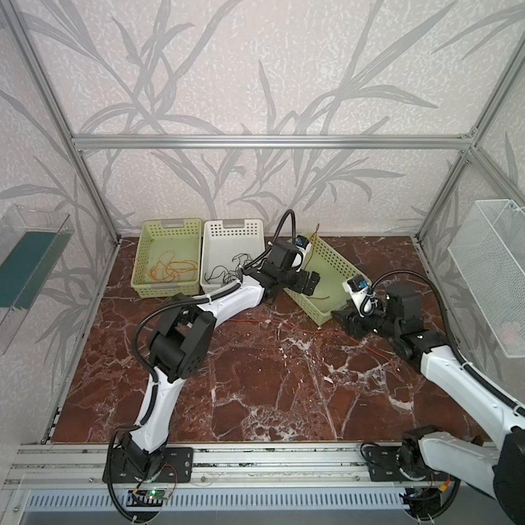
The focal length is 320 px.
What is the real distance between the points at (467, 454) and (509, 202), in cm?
61.7
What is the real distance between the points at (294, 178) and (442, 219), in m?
0.563
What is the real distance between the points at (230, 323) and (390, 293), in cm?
50.0
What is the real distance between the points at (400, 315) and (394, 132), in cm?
60.9
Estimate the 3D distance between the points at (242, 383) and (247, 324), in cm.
17.9
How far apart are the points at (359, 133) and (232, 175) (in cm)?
41.9
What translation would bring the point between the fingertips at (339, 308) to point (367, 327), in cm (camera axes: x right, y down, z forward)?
3.6, 2.9, -10.9
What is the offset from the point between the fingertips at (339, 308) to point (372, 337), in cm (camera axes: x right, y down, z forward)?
12.9, 10.6, 11.5
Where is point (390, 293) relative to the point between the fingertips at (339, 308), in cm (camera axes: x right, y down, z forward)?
5.8, -5.6, -18.7
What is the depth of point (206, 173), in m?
1.078
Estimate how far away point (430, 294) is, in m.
1.076
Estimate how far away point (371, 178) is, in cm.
110.0
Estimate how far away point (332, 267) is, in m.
1.117
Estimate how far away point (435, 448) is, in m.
0.610
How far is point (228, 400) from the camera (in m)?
0.852
